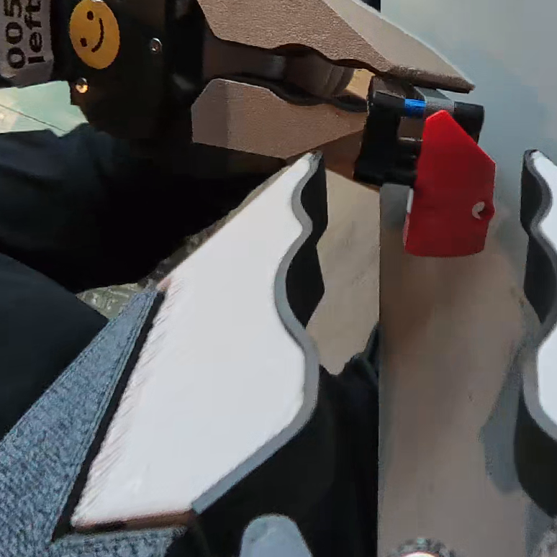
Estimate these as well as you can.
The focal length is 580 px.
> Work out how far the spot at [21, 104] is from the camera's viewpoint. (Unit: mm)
3589 mm
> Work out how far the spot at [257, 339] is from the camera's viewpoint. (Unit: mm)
87 mm
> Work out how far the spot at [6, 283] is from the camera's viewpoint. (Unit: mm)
383 mm
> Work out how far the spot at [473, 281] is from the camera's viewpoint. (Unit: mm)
196 mm
